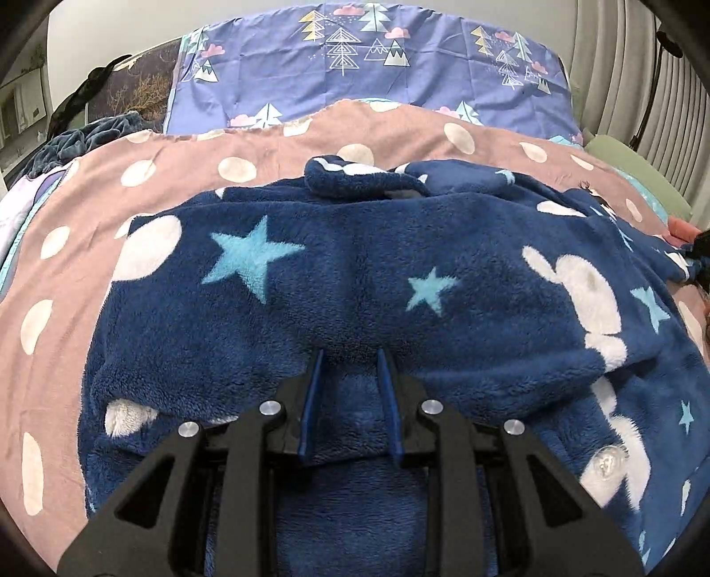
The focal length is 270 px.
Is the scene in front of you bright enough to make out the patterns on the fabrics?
Yes, the lighting is even and bright enough to see the patterns clearly.
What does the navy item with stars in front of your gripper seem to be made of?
Soft, fuzzy fleece fabric
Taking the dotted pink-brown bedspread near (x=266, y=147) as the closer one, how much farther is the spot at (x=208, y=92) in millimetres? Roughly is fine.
120 mm
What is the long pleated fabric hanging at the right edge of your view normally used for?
Covering a window
